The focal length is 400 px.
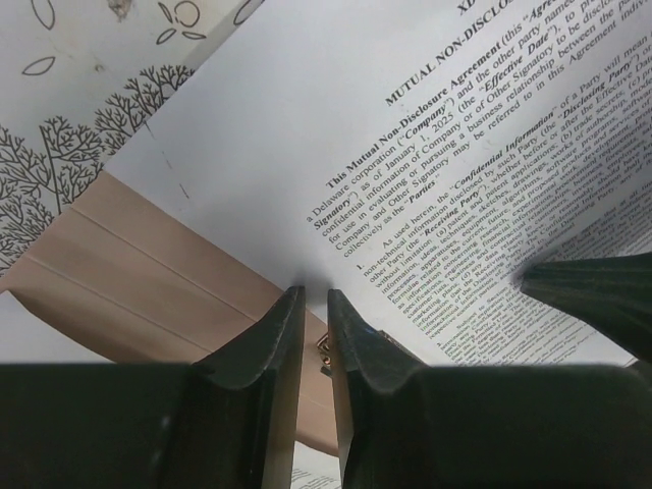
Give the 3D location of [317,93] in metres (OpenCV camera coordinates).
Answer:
(0.000, -0.043, 0.110)

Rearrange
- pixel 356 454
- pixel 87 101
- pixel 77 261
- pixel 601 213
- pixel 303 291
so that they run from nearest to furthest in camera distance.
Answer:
pixel 356 454 < pixel 87 101 < pixel 77 261 < pixel 303 291 < pixel 601 213

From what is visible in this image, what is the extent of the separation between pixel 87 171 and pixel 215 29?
0.050 m

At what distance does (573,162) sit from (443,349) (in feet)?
0.333

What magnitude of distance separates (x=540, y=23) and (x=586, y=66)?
0.026 m

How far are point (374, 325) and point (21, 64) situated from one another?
14.4 centimetres

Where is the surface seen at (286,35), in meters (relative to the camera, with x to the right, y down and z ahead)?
(-0.008, -0.053, 0.099)

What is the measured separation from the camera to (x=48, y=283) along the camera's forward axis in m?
0.122

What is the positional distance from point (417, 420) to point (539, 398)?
0.010m

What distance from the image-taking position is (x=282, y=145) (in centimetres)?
11.5

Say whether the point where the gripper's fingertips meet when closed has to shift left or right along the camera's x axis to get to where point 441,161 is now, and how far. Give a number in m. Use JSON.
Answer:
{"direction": "right", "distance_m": 0.043}

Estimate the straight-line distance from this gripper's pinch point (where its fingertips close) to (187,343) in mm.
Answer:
52

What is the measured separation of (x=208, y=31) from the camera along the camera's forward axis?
94 mm

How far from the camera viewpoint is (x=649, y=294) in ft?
0.443

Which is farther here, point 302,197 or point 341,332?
point 302,197

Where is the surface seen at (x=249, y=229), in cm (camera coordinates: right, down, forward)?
(-2.2, -0.6, 12.9)

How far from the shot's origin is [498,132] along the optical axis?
13.3 centimetres

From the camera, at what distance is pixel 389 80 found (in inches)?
4.45

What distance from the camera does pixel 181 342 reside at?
0.496 ft

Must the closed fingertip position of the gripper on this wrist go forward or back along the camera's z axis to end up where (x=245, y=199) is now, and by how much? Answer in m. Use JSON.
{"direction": "back", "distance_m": 0.027}

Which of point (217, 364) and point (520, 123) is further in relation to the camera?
point (520, 123)

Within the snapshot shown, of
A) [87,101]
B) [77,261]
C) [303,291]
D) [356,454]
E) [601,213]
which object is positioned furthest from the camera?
[601,213]

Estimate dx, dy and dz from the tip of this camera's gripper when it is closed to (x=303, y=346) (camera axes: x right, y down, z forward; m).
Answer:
(-0.005, 0.022, 0.014)

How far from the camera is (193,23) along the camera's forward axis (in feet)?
0.304

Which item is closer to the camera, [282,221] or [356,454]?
[356,454]

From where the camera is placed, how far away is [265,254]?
0.445ft

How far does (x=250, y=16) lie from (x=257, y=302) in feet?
0.302
